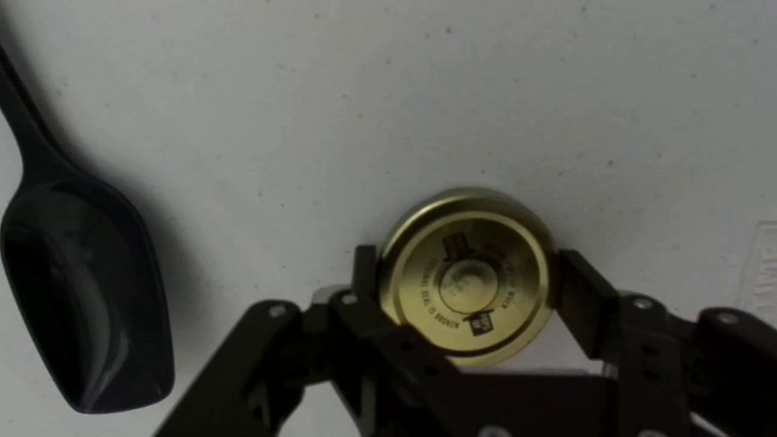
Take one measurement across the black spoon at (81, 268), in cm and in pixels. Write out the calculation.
Real span ~ 11.5 cm
Edges: (25, 90), (126, 409)
Span in the image = sqrt((126 - 25)**2 + (409 - 90)**2) = 335 px
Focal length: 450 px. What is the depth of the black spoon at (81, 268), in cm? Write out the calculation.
Depth = focal length * real span / span in the image = 450 * 11.5 / 335 = 15.4 cm
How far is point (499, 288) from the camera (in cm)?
15.3
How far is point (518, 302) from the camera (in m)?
0.154
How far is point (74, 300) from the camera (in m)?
0.148
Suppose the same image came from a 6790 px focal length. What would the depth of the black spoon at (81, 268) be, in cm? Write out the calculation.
Depth = focal length * real span / span in the image = 6790 * 11.5 / 335 = 233.1 cm
